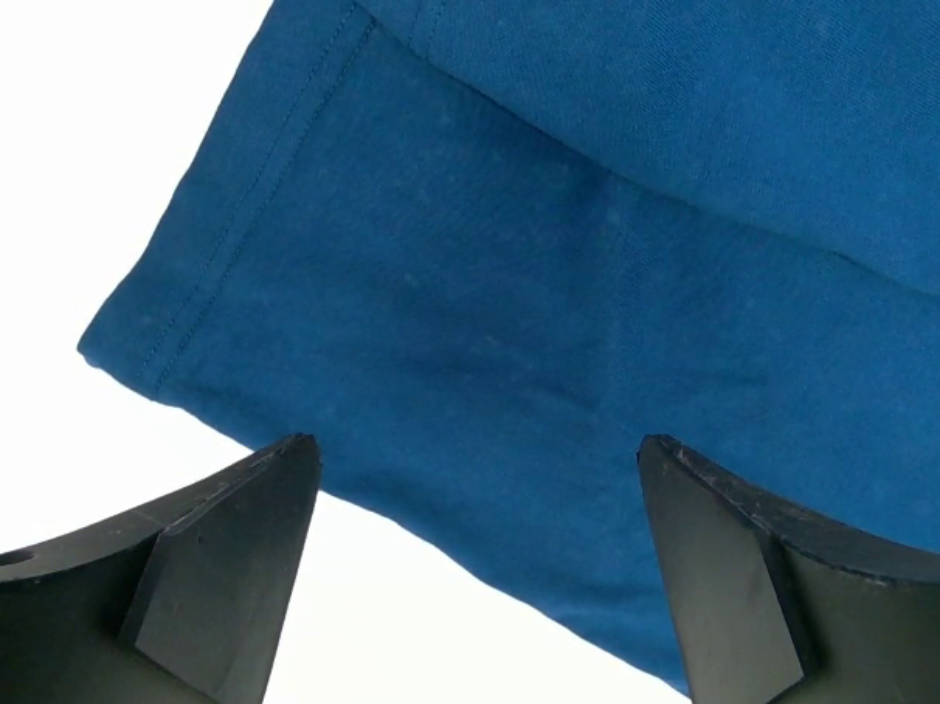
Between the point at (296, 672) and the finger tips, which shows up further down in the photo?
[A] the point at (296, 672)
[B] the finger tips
A
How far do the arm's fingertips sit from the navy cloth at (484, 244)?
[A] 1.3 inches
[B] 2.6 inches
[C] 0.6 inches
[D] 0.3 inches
B
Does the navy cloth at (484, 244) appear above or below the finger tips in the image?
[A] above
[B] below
A
